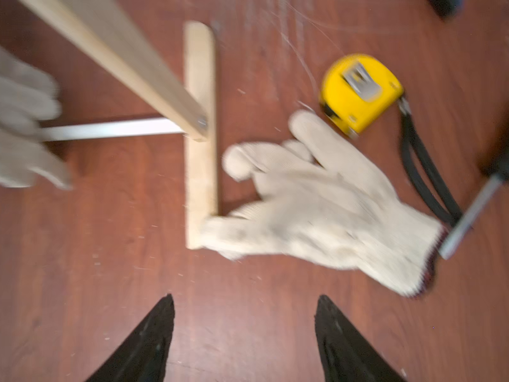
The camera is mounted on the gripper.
Before approaching the yellow tape measure, the arm must first move 99 millimeters right and 78 millimeters up.
Aligning the fingers with the off-white glove seen at 0,88, as seen in the wrist camera, takes a vertical move of 76 millimeters up.
The horizontal offset in the image from the tool tip to the off-white glove seen at 0,88 is 230 millimeters left.
The fingertips would draw level with the yellow tape measure after a forward move of 141 millimeters.
